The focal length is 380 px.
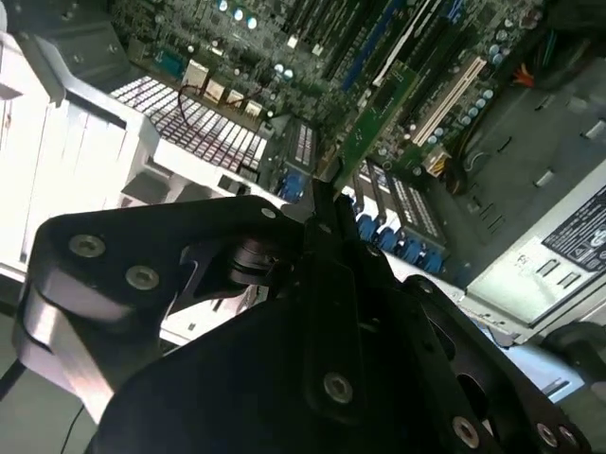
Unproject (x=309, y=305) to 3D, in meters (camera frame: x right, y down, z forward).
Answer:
(0.002, 0.018, 0.083)

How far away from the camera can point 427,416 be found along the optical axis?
0.067 m

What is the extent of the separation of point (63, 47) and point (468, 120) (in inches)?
12.26

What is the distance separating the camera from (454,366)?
0.337 feet

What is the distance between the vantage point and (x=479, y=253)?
0.266 m

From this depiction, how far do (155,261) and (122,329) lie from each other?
0.015 m

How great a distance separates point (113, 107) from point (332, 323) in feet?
0.667

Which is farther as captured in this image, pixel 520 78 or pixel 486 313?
pixel 520 78

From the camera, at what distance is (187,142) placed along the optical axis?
8.94 inches

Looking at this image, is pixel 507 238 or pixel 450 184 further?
pixel 450 184

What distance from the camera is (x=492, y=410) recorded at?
0.093 m

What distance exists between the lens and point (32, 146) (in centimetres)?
40.3

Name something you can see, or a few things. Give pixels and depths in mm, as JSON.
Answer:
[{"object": "green stick", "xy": [377, 123], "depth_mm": 161}]

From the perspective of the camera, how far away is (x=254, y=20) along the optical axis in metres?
0.302

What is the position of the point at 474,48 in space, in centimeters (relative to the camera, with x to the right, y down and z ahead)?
(14.5, -14.8, 31.2)

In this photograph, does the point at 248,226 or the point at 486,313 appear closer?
the point at 248,226

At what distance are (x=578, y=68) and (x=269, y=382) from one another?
0.301 m

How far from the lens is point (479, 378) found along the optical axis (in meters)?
0.098
